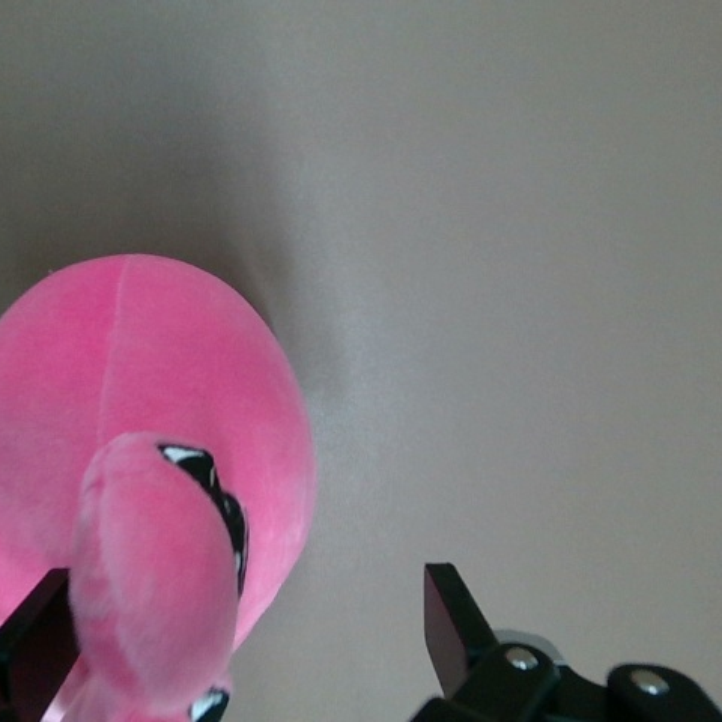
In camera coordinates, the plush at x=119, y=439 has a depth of 15.2 centimeters.
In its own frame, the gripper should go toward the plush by 3.4 centimeters to the left and 4.1 centimeters up.
